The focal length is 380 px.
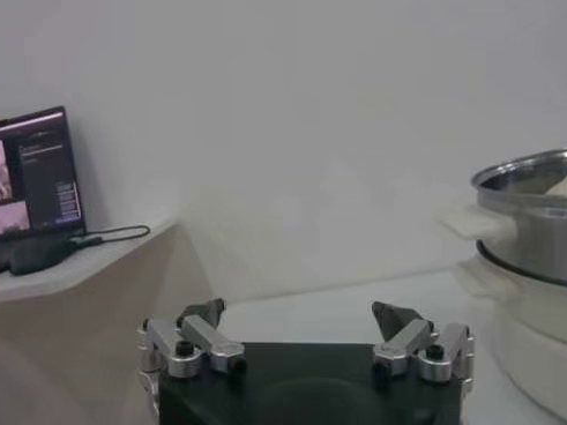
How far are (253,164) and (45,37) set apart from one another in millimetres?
487

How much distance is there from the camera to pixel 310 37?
68.6 centimetres

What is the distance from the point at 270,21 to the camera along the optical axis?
69.0cm

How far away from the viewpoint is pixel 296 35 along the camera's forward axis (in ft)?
2.26

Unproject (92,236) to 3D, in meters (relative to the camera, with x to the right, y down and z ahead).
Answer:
(-0.334, 0.042, 0.663)

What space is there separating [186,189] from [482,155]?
562 mm

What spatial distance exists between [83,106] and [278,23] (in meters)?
0.42

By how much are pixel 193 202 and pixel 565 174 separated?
610 millimetres

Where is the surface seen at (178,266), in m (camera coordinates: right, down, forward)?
(-0.220, 0.112, 0.794)

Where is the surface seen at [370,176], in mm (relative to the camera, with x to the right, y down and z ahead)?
(162, -68, 712)

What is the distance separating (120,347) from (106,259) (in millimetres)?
411

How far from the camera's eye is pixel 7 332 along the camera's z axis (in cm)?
87.7

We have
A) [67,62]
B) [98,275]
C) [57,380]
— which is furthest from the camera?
[57,380]

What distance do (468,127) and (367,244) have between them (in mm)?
277

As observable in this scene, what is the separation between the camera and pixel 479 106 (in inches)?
26.27

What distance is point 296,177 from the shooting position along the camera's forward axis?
73.1 centimetres

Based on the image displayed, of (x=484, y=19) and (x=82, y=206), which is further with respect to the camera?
(x=82, y=206)

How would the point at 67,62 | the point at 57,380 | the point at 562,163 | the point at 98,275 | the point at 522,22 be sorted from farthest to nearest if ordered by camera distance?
the point at 57,380 > the point at 98,275 > the point at 67,62 > the point at 522,22 > the point at 562,163

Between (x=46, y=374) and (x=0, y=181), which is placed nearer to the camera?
(x=0, y=181)

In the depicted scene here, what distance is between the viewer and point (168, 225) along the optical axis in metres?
0.74

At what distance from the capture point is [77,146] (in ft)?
2.55

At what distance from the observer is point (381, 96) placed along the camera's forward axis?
27.02 inches

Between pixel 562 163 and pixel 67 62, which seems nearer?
pixel 562 163
